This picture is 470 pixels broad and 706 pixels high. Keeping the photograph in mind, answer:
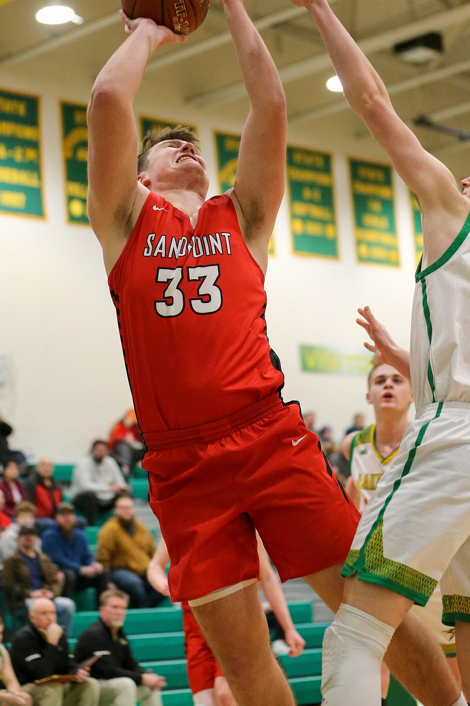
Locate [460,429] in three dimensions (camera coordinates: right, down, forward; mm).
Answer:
(627, 211, 3018)

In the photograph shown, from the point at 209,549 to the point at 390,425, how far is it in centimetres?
316

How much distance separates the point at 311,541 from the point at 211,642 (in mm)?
484

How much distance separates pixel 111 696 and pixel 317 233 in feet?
41.8

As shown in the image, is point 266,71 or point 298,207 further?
point 298,207

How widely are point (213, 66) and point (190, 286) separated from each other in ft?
55.5

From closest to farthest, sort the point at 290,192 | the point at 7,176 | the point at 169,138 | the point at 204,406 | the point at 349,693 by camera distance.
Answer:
the point at 349,693 → the point at 204,406 → the point at 169,138 → the point at 7,176 → the point at 290,192

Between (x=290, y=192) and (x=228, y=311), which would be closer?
(x=228, y=311)

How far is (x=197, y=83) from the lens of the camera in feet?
64.2

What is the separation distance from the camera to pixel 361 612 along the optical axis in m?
2.94

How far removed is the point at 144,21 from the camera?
12.5 ft

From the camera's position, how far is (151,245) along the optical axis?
355 centimetres

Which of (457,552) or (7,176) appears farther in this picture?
(7,176)

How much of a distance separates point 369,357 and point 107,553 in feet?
31.5

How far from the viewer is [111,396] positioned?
17.7 m

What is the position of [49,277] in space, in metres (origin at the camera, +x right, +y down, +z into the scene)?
(-3.00, -1.21, 17.29)

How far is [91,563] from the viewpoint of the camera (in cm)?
1232

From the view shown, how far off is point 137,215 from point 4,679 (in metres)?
6.22

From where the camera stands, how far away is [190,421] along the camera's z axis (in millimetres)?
3385

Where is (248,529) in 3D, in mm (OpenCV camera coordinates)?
(43, 554, 3397)

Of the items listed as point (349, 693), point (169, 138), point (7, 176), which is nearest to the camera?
point (349, 693)

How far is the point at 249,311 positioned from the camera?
3.51m

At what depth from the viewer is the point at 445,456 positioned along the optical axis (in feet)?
9.79
